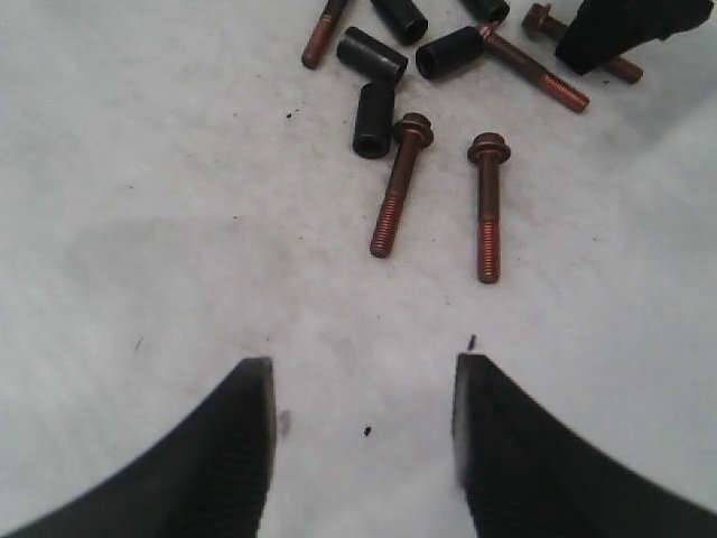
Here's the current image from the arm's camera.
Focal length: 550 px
Query: Measure the width of the sleeve near 375,118 from the image. Use centimetres. Answer in JSON.
Result: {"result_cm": 1.7}
Query: How much length does the sleeve near 375,118 have in centimetres? Answer in JSON.
Result: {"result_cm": 3.9}
